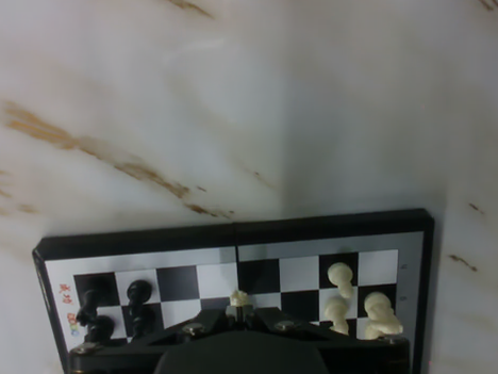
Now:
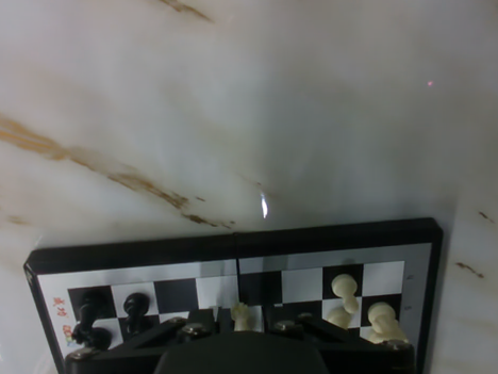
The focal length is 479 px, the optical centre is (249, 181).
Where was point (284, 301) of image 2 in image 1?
[282, 290]
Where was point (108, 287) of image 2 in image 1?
[111, 273]
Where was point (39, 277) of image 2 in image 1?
[47, 263]
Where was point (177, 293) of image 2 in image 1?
[178, 280]
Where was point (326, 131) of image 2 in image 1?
[320, 123]
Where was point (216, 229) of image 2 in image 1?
[216, 219]
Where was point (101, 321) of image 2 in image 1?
[105, 309]
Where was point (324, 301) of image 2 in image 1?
[320, 290]
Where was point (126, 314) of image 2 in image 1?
[128, 300]
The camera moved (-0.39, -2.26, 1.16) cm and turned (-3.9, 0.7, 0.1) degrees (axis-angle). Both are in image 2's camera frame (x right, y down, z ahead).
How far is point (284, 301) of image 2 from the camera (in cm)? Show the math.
Same point in image 1: (282, 290)
Lens distortion: small
Without the rotation = (282, 290) rotated by (3.9, -0.7, -0.1) degrees = (276, 256)
Shift in y = 256 − 301 = -45 px
Pixels from centre = 256 − 181 = 75 px
Depth = (focal length × move down − pixels from centre × move ahead) ÷ shift = (479 × (-2.26) − 75 × 1.16) ÷ (-45) = (-1082.54 − 87) ÷ (-45) = -1169.54 ÷ (-45) = 26.0 cm
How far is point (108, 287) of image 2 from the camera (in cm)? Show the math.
Same point in image 1: (111, 273)
Lens distortion: small
Without the rotation = (111, 273) rotated by (3.9, -0.7, -0.1) degrees = (106, 240)
Shift in y = 240 − 287 = -47 px
Pixels from centre = 240 − 181 = 59 px
Depth = (focal length × move down − pixels from centre × move ahead) ÷ shift = (479 × (-2.26) − 59 × 1.16) ÷ (-47) = (-1082.54 − 68.44) ÷ (-47) = -1150.98 ÷ (-47) = 24.5 cm
